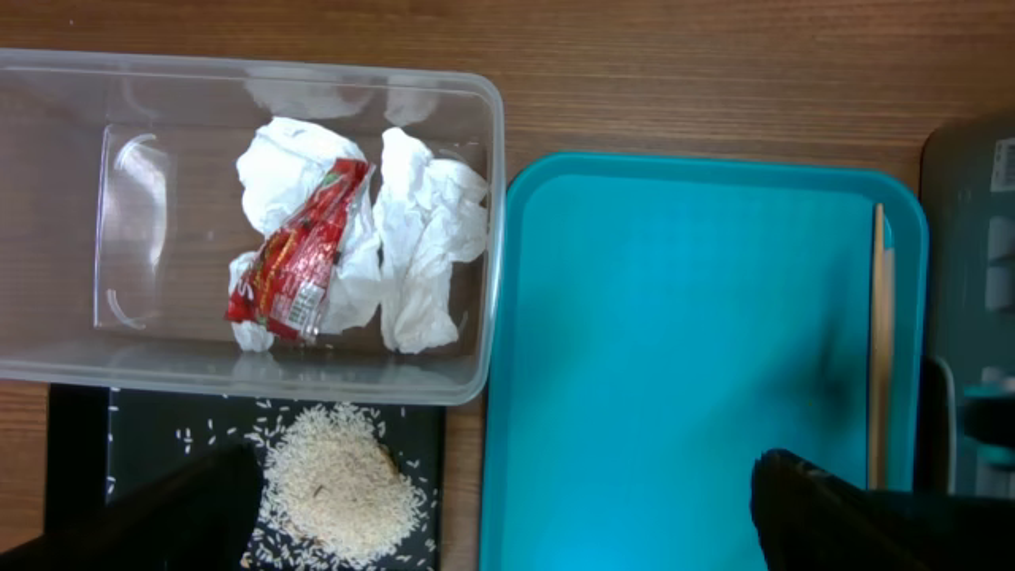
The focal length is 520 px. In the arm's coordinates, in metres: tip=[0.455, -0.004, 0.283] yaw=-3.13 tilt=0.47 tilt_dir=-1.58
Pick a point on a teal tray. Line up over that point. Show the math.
Teal tray: at (685, 316)
Going straight down, the gripper lands at: (504, 340)
Offset right in the image ≈ 0.133 m
Offset up in the image ≈ 0.018 m
Image right, in the arm's axes = (cos(yaw), sin(yaw)) = (cos(-3.13), sin(-3.13)) = (-1.000, -0.012)
Image up, in the arm's axes = (-sin(yaw), cos(yaw)) = (0.012, -1.000)
Move = offset right × image right + offset up × image up = 0.133 × (-1.000, -0.012) + 0.018 × (0.012, -1.000) = (-0.133, -0.020) m
New position = tip + move = (0.455, -0.004) + (-0.133, -0.020) = (0.322, -0.024) m
Distance to move = √((-0.133)² + (-0.020)²) = 0.134 m
Lined up already (within 0.02 m)? 0.134 ≥ 0.02, so no
